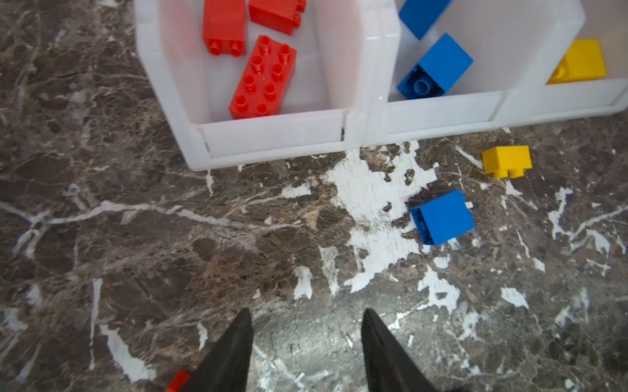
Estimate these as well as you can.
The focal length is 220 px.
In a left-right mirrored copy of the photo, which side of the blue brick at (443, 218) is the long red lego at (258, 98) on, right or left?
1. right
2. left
1
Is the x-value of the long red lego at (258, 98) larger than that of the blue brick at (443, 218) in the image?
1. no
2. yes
1
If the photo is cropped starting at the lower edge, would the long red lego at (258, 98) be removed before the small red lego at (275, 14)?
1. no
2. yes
2
